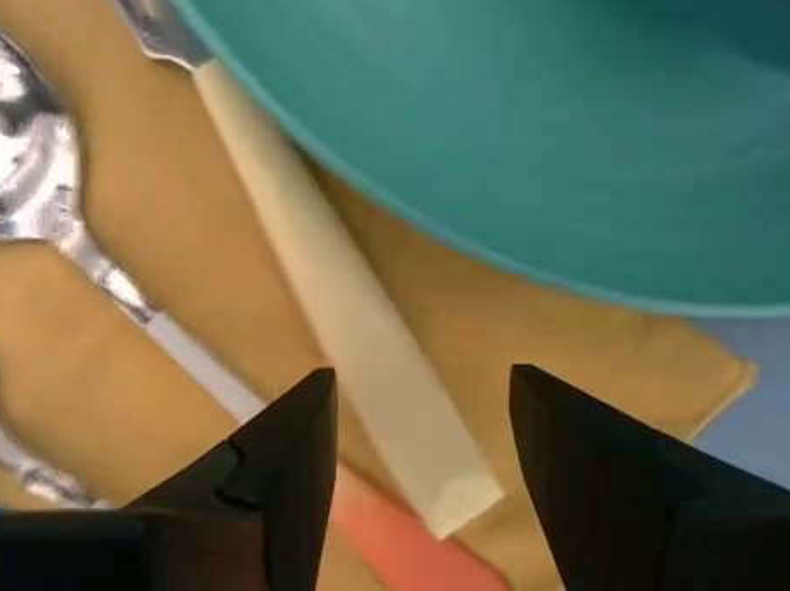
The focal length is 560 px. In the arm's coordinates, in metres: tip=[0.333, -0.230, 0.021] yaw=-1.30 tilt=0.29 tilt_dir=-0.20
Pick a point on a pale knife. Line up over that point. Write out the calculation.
Pale knife: pixel (330, 317)
Spot straight below the gripper: (415, 380)
Error right in the picture ≈ -0.017 m
Error up in the picture ≈ 0.013 m
Picture right, in the arm's axes = (cos(yaw), sin(yaw)) = (cos(-1.30), sin(-1.30)) = (0.267, -0.964)
Picture up, in the arm's axes = (-sin(yaw), cos(yaw)) = (0.964, 0.267)
Move = error right × picture right + error up × picture up = -0.017 × (0.267, -0.964) + 0.013 × (0.964, 0.267) = (0.008, 0.020) m
New position = tip + move = (0.333, -0.230) + (0.008, 0.020) = (0.341, -0.210) m
Length of the move = √(0.008² + 0.020²) = 0.022 m
Lined up before the move (within 0.02 m)? 0.022 ≥ 0.02, so no
